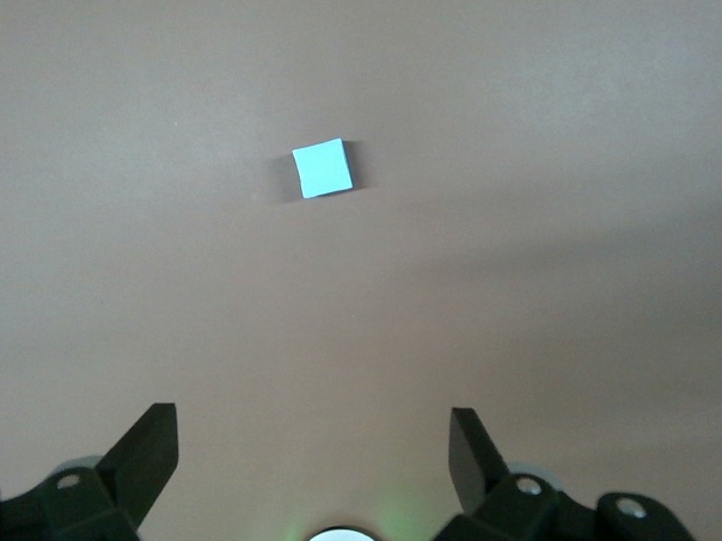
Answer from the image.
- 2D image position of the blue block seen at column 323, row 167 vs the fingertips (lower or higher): higher
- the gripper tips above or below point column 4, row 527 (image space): above
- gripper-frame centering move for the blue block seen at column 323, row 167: left: 1.4cm, up: 13.7cm
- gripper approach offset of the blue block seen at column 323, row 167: 39.9cm
